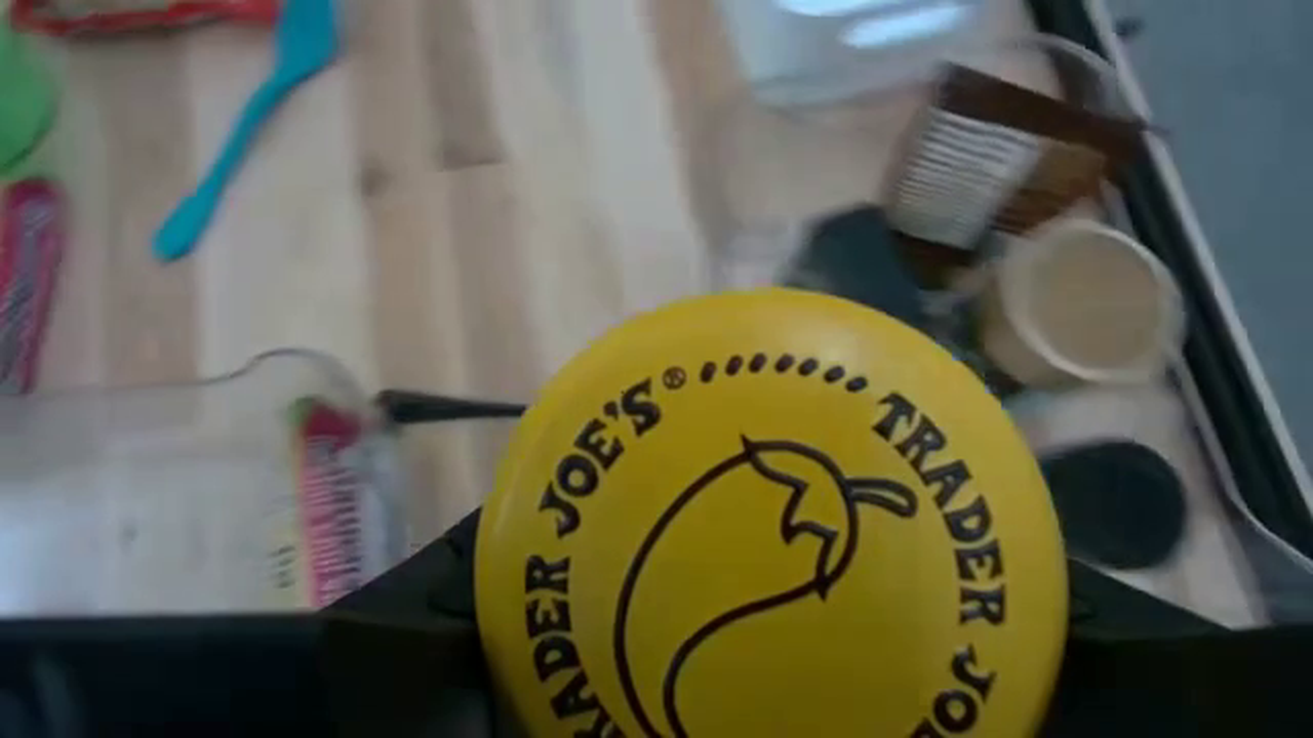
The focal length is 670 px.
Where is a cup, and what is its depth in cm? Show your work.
Pixel: (1078, 310)
Edge pixels: (1077, 220), (1083, 382)
Span in pixels = √((1083 - 1077)² + (382 - 220)²) = 162 px
Physical span ≈ 5.8 cm
Depth = focal length × physical span / span in pixels = 670 × 5.8 / 162 = 24.0 cm
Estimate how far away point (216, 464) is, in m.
0.33
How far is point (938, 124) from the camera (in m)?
0.25
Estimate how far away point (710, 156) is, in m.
0.37
